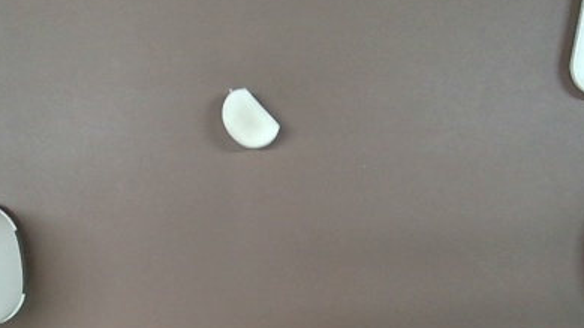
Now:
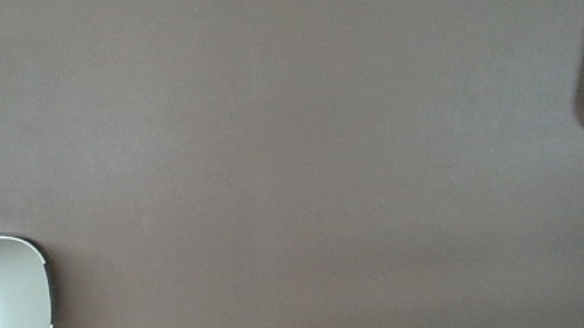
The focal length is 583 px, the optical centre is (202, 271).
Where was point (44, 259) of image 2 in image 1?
[15, 226]
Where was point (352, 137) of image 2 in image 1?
[334, 100]
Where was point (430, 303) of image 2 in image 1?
[412, 271]
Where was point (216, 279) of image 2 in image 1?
[194, 247]
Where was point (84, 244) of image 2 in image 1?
[57, 211]
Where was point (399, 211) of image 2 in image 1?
[380, 177]
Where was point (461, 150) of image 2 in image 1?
[445, 114]
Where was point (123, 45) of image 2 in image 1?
[97, 2]
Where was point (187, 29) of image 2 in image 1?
out of view
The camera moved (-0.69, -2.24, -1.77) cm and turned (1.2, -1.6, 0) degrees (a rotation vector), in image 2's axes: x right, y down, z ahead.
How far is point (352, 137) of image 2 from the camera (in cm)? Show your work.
In image 1: (334, 100)
Lens distortion: small
Without the rotation = (334, 100) rotated by (-1.2, 1.6, 0) degrees = (350, 112)
Disparity in y = 112 - 137 = -25 px
Pixels from centre = 112 - 271 = -159 px
Depth = (focal length × move down - pixels from centre × move ahead) / disparity = (583 × (-2.24) - (-159) × (-1.77)) / (-25) = (-1305.92 - 281.43) / (-25) = -1587.35 / (-25) = 63.5 cm
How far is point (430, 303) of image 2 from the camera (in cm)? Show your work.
In image 1: (412, 271)
Lens distortion: small
Without the rotation = (412, 271) rotated by (-1.2, 1.6, 0) degrees = (431, 283)
Disparity in y = 283 - 303 = -20 px
Pixels from centre = 283 - 271 = 12 px
Depth = (focal length × move down - pixels from centre × move ahead) / disparity = (583 × (-2.24) - 12 × (-1.77)) / (-20) = (-1305.92 - (-21.24)) / (-20) = -1284.68 / (-20) = 64.2 cm
